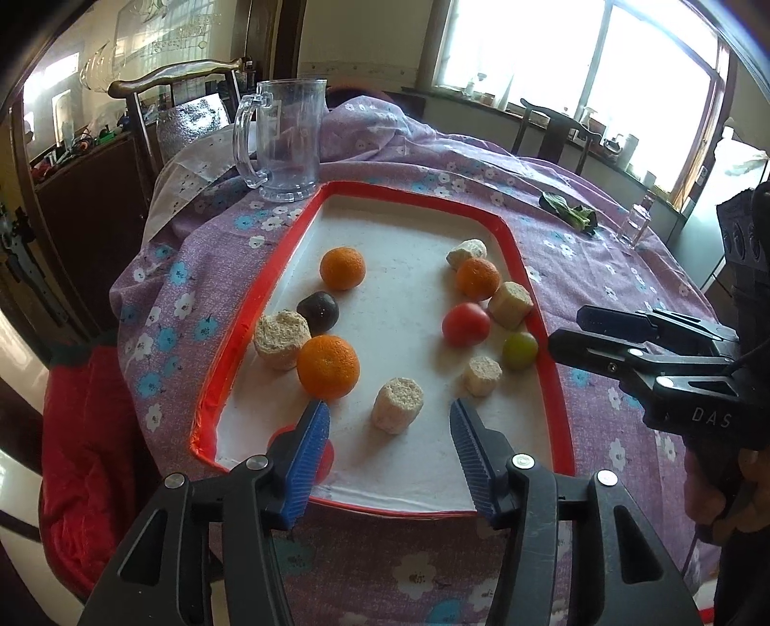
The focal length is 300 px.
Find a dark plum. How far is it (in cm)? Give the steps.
Pixel: (318, 312)
Edges: (309, 295), (330, 329)
Apparent size = sqrt((330 - 309)^2 + (329 - 295)^2) = 40 px
True size ≈ 2.6 cm
Distance = focal length * true size / apparent size = 300 * 2.6 / 40 = 19.5 cm
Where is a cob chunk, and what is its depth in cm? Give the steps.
Pixel: (397, 406)
Edges: (377, 395), (417, 415)
Apparent size = sqrt((417 - 377)^2 + (415 - 395)^2) = 45 px
True size ≈ 2.3 cm
Distance = focal length * true size / apparent size = 300 * 2.3 / 45 = 15.3 cm
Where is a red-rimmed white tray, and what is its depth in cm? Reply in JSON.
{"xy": [554, 386], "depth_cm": 17.2}
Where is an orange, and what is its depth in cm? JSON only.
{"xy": [328, 367], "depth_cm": 15.2}
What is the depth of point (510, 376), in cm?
20.2
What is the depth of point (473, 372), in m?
0.178
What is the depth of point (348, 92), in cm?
133.9
